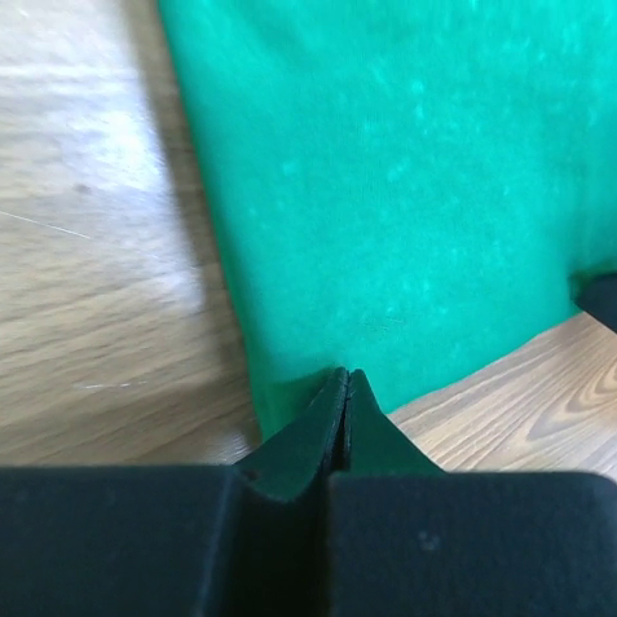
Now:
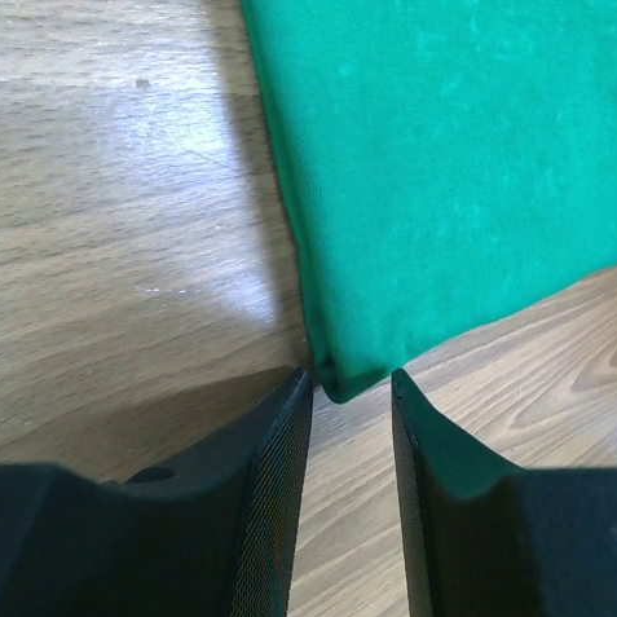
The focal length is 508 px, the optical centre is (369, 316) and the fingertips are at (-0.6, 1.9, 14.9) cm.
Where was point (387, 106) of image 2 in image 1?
[332, 195]
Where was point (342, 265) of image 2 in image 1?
[284, 358]
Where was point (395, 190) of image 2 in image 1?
[340, 275]
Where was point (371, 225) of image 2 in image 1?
[316, 313]
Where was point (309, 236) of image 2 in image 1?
[252, 329]
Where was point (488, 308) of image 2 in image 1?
[435, 377]
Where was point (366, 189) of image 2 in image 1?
[311, 278]
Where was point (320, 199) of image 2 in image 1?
[260, 298]
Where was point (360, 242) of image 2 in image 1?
[304, 332]
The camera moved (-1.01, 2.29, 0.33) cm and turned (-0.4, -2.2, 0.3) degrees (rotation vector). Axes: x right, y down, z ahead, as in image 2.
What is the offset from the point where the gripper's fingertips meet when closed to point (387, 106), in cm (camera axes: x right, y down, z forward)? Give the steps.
In image 1: (332, 195)
Lens distortion: small
Without the rotation = (332, 195) rotated by (0.4, 2.2, -0.3) degrees = (351, 192)
Parallax in y = 192 - 106 = 86 px
Pixels from centre = 192 - 316 = -124 px
Depth = (focal length · move down - pixels from centre · move ahead) / parallax = (508 · 2.29 - (-124) · 0.33) / 86 = (1163.32 - (-40.92)) / 86 = 1204.24 / 86 = 14.0 cm
Right of the camera = (x - centre x) · depth / focal length = (387 - 369) · 14.0 / 508 = 0.5 cm
Down from the camera = (y - centre y) · depth / focal length = (106 - 316) · 14.0 / 508 = -5.8 cm
From the fingertips = (right, down, depth) - fingertips = (0.5, -5.8, 14.0) - (-0.6, 1.9, 14.9) = (1.1, -7.7, -0.9) cm
If I closed now, would that point be between the fingertips? no
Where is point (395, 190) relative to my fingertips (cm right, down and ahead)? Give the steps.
In image 1: (340, 275)
Lens distortion: small
Without the rotation = (340, 275) rotated by (0.4, 2.2, -0.3) degrees = (359, 272)
Parallax in y = 272 - 190 = 82 px
Pixels from centre = 272 - 316 = -44 px
Depth = (focal length · move down - pixels from centre · move ahead) / parallax = (508 · 2.29 - (-44) · 0.33) / 82 = (1163.32 - (-14.52)) / 82 = 1177.84 / 82 = 14.4 cm
Right of the camera = (x - centre x) · depth / focal length = (395 - 369) · 14.4 / 508 = 0.7 cm
Down from the camera = (y - centre y) · depth / focal length = (190 - 316) · 14.4 / 508 = -3.6 cm
From the fingertips = (right, down, depth) - fingertips = (0.7, -3.6, 14.4) - (-0.6, 1.9, 14.9) = (1.3, -5.5, -0.5) cm
If I closed now, would that point be between the fingertips? no
